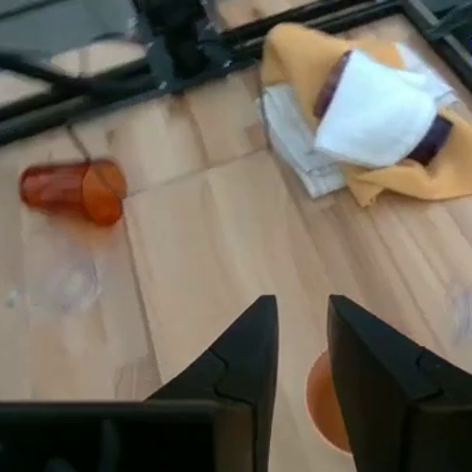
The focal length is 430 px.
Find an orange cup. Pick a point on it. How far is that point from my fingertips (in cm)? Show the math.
Where the fingertips would meet: pixel (308, 311), depth ≈ 10.9 cm
Orange cup: pixel (75, 189), depth ≈ 52.1 cm
Forward = object depth - fingertip depth = 52.1 - 10.9 = 41.2 cm
Right of the fingertips ≈ -24.5 cm
Down from the fingertips ≈ -7.9 cm
Straight-line distance = sqrt(forward^2 + right^2 + down^2) = sqrt(41.2^2 + (-24.5)^2 + (-7.9)^2) = 48.6 cm
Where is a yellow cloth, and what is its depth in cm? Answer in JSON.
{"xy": [468, 168], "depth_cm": 53.9}
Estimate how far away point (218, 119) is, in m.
0.648
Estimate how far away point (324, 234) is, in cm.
53.4
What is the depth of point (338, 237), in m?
0.530
